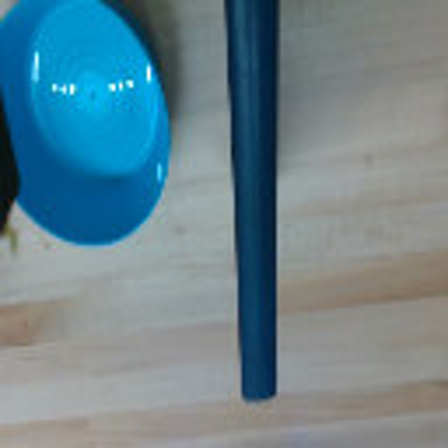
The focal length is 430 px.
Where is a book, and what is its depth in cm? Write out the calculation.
Pixel: (253, 194)
Edges: (236, 199), (274, 199)
Apparent span = 274 - 236 = 38 px
Physical span ≈ 1.6 cm
Distance from the camera = focal length × physical span / apparent span = 430 × 1.6 / 38 = 18.1 cm
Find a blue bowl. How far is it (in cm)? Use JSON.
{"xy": [85, 120], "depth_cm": 31.4}
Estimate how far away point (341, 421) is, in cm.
43.1
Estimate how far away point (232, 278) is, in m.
0.364
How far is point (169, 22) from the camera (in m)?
0.280
